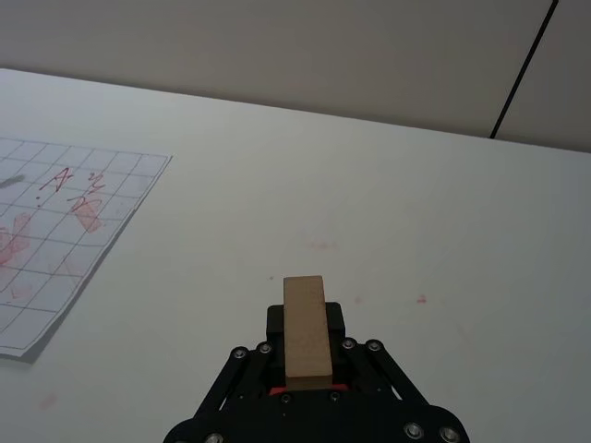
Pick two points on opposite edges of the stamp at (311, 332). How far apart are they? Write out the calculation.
Real size ≈ 1.8 cm
Edges: (283, 334), (329, 331)
Apparent size = √((329 − 283)² + (334 − 331)²) = 46 px
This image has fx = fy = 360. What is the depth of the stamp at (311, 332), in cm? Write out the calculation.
Distance from the camera = focal length × real size / apparent size = 360 × 1.8 / 46 = 14.1 cm
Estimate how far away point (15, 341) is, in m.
0.242
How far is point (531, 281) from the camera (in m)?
0.284
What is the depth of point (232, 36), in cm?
39.1
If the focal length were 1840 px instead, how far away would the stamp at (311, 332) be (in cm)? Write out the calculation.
Distance from the camera = focal length × real size / apparent size = 1840 × 1.8 / 46 = 72.0 cm
